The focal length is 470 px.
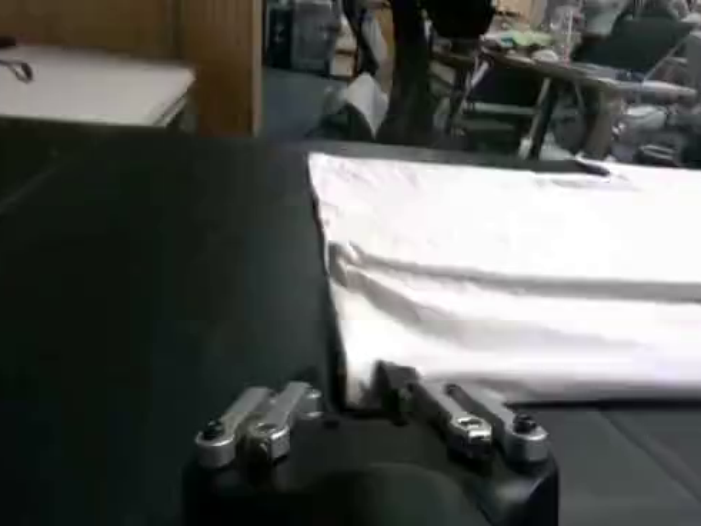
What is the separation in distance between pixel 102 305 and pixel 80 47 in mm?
1114

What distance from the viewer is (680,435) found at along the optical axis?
8.83 inches

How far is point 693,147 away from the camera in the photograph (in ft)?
6.235

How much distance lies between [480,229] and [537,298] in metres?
0.098

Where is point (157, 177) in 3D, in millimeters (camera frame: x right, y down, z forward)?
(-180, -79, 432)

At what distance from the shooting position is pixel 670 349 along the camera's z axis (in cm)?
26.6

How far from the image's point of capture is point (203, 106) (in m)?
1.095

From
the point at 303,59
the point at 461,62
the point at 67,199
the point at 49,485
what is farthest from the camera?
the point at 303,59

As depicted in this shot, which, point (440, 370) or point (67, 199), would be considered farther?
point (67, 199)

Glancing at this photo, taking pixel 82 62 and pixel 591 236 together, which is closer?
pixel 591 236

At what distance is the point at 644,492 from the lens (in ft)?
0.642

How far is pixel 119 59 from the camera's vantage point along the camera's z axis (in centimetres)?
99.8

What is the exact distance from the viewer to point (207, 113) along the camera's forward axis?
1.097 metres

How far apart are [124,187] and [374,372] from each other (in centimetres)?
30.2

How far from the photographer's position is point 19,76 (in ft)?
2.454

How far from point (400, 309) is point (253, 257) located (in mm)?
118

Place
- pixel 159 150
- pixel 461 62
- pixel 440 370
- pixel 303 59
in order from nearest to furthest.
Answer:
pixel 440 370
pixel 159 150
pixel 461 62
pixel 303 59

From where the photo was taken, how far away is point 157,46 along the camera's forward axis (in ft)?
3.748

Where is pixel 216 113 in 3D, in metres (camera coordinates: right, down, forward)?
(-0.312, -0.347, 1.082)

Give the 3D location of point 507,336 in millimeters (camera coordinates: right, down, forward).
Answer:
(85, 40, 258)

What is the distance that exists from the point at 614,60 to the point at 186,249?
1.929 metres

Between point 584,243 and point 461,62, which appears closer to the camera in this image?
point 584,243

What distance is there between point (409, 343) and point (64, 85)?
783mm
